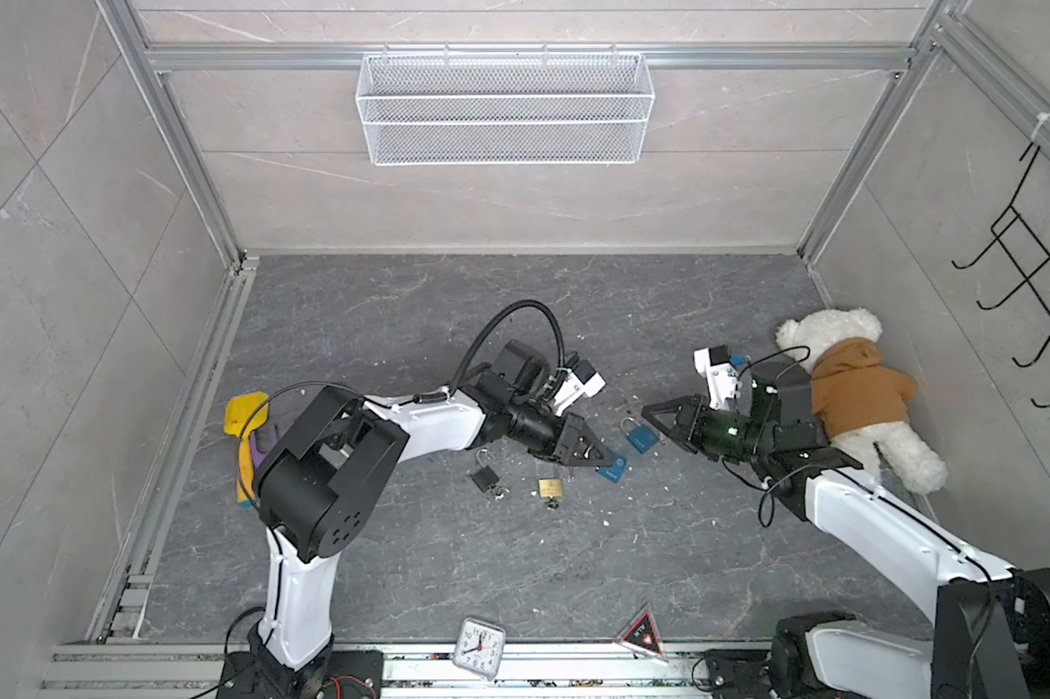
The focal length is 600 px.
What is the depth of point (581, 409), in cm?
100.6
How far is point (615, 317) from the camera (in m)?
1.133
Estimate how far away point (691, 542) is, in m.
0.867
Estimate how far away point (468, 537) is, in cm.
87.1
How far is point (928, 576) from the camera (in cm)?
47.1
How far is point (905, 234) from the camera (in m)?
1.009
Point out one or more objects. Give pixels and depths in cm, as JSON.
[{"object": "brass yellow padlock", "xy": [549, 488], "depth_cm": 91.1}, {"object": "black wire hook rack", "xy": [1019, 290], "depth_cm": 76.1}, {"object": "black padlock with key", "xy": [486, 479], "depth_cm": 91.7}]
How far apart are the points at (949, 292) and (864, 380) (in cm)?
17.7
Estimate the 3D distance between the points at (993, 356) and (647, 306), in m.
0.512
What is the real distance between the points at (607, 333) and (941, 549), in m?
0.655
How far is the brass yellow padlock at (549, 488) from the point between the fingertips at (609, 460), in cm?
11.6
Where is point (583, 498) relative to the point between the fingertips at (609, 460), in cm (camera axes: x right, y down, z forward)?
-2.9, 7.2, 5.9
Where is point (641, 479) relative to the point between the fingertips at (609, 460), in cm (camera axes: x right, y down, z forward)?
6.4, 5.0, 8.1
